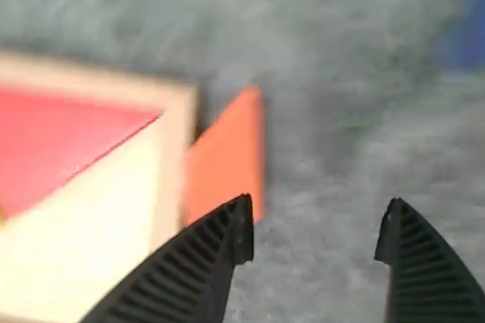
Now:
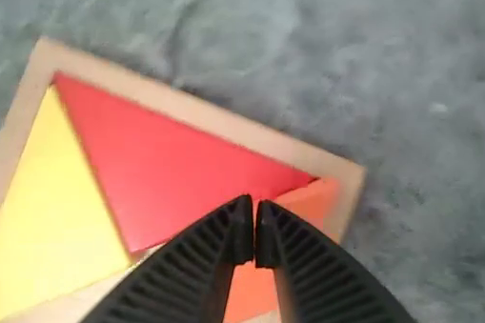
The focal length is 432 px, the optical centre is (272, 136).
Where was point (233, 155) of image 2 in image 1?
[55, 109]
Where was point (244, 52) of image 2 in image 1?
out of view
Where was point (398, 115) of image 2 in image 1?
[218, 24]
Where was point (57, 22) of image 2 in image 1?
out of view
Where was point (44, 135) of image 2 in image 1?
out of view
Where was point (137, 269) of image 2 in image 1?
on the gripper
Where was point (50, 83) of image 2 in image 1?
out of view
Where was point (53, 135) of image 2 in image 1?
out of view
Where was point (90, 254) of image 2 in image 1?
out of view
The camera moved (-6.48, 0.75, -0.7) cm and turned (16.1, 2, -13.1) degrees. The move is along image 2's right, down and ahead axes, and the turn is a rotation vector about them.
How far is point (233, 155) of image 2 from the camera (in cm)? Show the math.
Same point in image 1: (55, 109)
Lens distortion: small
Without the rotation = (55, 109) rotated by (-16.1, -2, 13.1) degrees = (33, 179)
Shift in x = 33 - 233 = -200 px
Pixels from centre = 33 - 272 = -239 px
Depth = (focal length * move right - pixels from centre * move ahead) / shift = (432 * (-6.48) - (-239) * (-0.7)) / (-200) = (-2799.36 - 167.3) / (-200) = -2966.66 / (-200) = 14.8 cm
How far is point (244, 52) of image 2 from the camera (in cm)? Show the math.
Same point in image 1: out of view, so can't triangulate
Depth ≈ 15.9 cm
